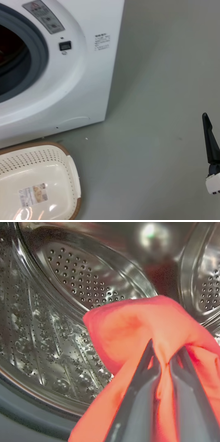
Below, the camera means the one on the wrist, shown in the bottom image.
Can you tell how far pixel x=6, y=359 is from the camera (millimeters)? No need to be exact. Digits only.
223
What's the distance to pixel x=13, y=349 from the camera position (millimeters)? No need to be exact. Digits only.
241
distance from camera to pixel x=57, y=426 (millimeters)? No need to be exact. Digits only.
233
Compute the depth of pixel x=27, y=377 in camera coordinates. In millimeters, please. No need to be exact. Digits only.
240
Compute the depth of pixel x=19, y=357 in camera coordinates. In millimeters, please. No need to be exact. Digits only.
244
